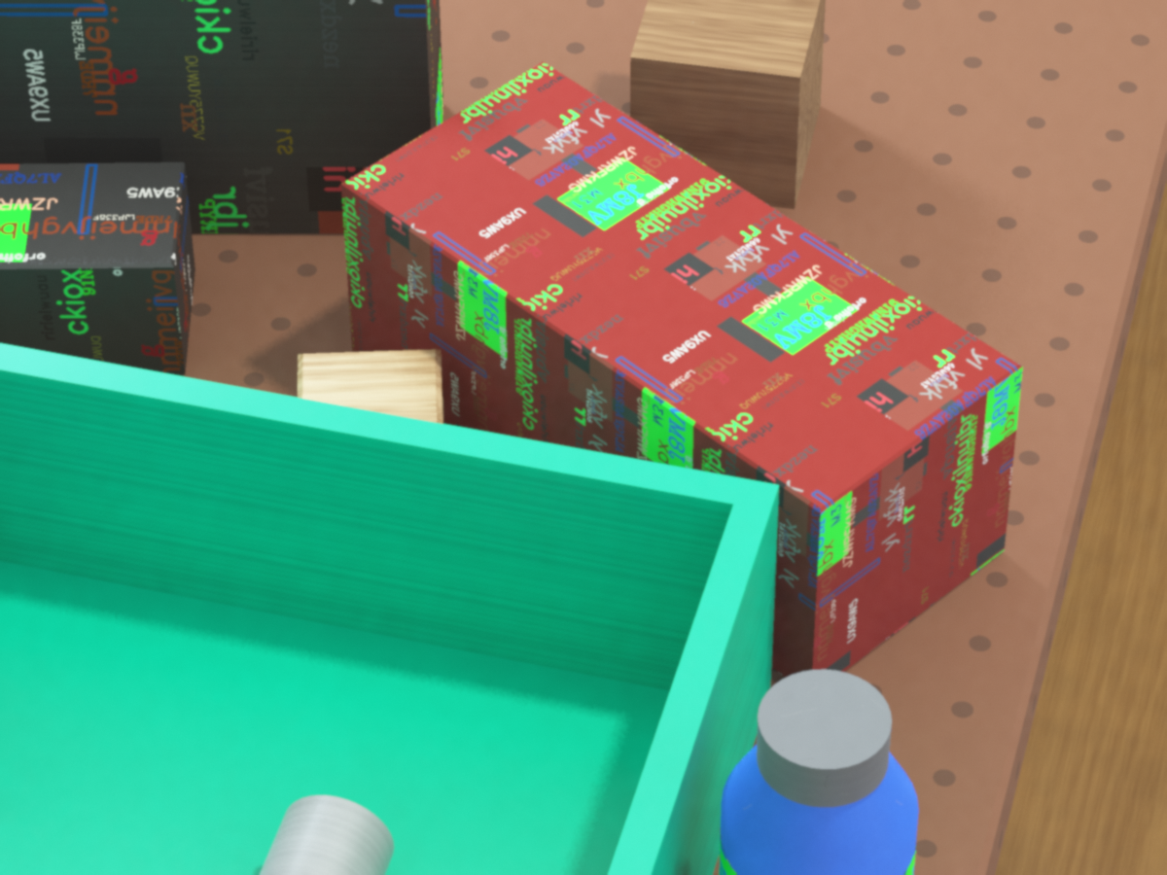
Based on this photo, what's the distance between the block at (733, 87) and point (28, 287)? -> 21.1 cm
Measure how far the box at (690, 347) and point (1080, 420) are from each other. -> 13.8 cm
How much distance separates the camera from the block at (733, 87)? -> 110.6 cm
distance camera the box at (690, 347) -> 98.7 cm
How much distance separates the camera from point (970, 510)? -> 100.2 cm
How far is point (897, 748) to point (606, 311)? -> 13.6 cm
